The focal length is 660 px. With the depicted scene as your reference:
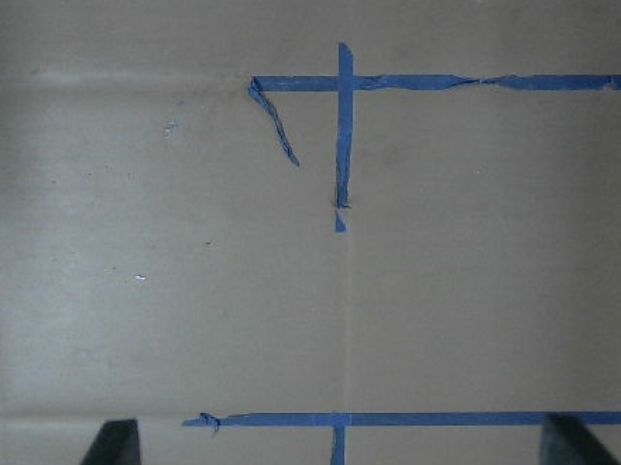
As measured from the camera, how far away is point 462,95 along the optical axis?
0.441 metres

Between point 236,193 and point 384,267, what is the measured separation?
0.378 feet

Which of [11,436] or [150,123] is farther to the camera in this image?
[11,436]

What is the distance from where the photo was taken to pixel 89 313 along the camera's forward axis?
460 mm

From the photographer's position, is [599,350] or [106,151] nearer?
[106,151]

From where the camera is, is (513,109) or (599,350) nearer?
(513,109)

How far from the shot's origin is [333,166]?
0.447 metres

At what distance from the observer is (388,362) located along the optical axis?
0.476 meters

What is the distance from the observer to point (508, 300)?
0.471 meters

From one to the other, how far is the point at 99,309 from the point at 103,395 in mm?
64

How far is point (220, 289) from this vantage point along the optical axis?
46.1cm

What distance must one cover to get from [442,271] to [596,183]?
121 mm

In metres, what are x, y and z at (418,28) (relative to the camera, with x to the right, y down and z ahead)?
(0.071, -0.135, 0.431)

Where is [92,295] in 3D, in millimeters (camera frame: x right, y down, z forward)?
(-153, 44, 458)

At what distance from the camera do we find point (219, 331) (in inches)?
18.37

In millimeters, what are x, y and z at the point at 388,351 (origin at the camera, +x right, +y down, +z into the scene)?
(55, 85, 475)

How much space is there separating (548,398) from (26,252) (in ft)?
1.261

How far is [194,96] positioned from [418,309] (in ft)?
0.704

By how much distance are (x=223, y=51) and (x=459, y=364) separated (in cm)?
27.4

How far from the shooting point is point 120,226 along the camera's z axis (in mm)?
449

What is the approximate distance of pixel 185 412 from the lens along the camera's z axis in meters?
0.478
